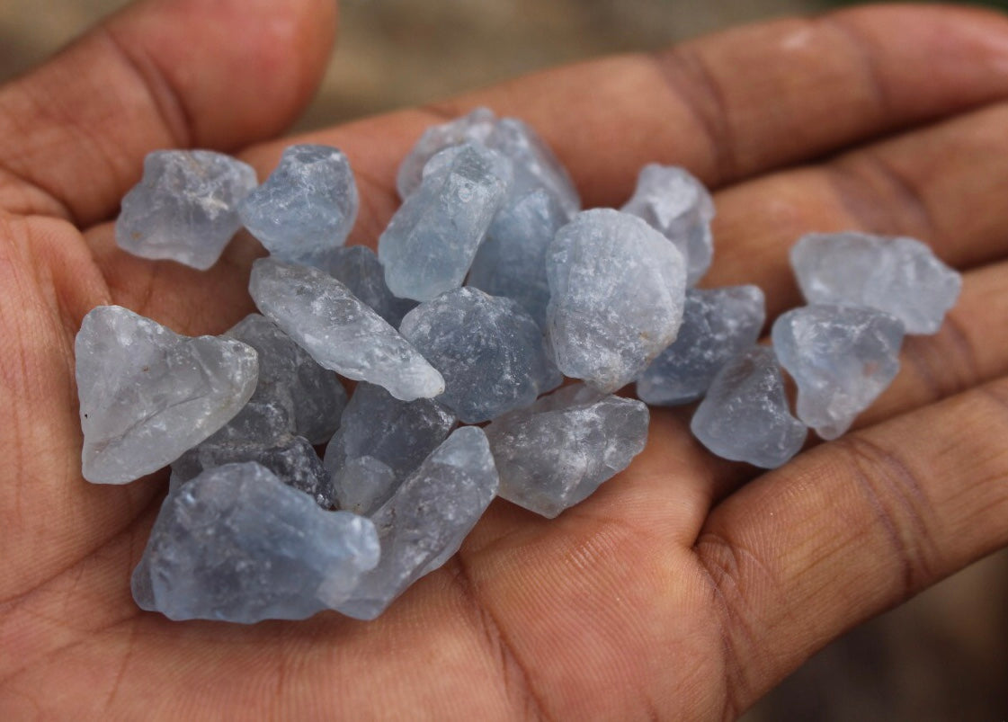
Estimate how far the small crystal chip at x=611, y=298 lies from the point at x=512, y=537 in the physical scene. A rough figure will do.

I get 3 centimetres.

Could you estimate how far the rough mineral fragment at x=250, y=552 is from the camera? A rough figure will do.

That's 14 centimetres.

Give an estimate of the distance between the white crystal shard at x=340, y=329 and the rough mineral fragment at x=250, y=552. A rough figure will do.

Approximately 3 centimetres.

How far back from the lens is the white crystal shard at x=340, y=329? A rough figure will do.

15 centimetres, roughly.

